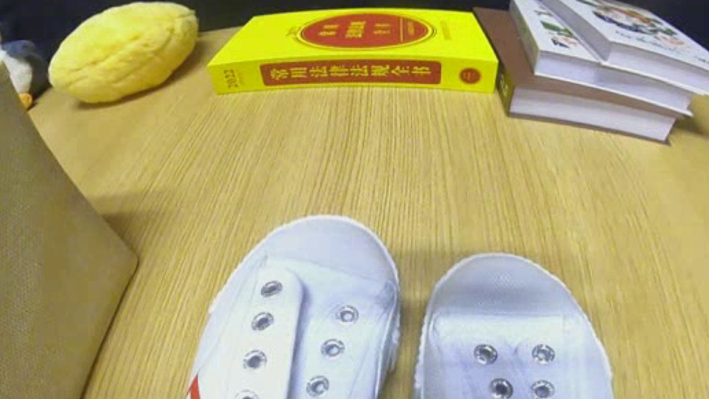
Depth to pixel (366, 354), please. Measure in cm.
16.5 centimetres

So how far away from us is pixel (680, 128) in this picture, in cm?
39.9 centimetres

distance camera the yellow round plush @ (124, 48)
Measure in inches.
16.2 inches

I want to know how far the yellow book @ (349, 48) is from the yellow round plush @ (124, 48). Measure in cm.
22.9 centimetres

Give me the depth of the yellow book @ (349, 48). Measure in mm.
418 millimetres

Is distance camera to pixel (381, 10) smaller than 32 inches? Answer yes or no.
Yes

